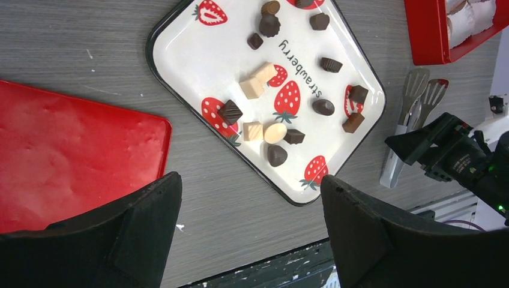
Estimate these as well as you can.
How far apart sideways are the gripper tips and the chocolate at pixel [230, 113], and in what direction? left by 2.9 centimetres
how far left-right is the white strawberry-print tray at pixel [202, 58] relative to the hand left by 6.4 centimetres
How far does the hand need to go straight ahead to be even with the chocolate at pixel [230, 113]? ~17.6 centimetres
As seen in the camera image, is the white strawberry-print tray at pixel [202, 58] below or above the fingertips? above
